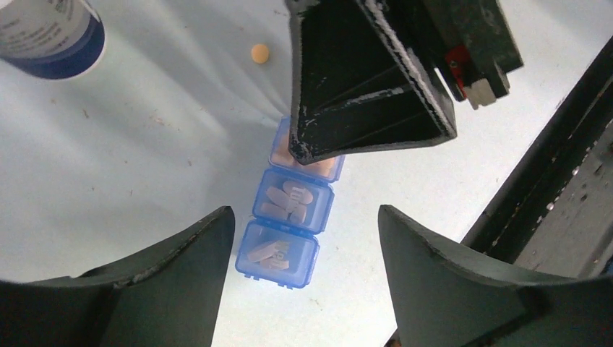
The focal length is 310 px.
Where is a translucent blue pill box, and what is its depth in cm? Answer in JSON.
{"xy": [292, 202], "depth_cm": 16.4}
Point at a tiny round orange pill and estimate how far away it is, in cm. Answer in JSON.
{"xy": [260, 52], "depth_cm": 18.5}
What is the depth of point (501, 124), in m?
0.21
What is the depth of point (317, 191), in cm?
16.6
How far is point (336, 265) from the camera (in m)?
0.19
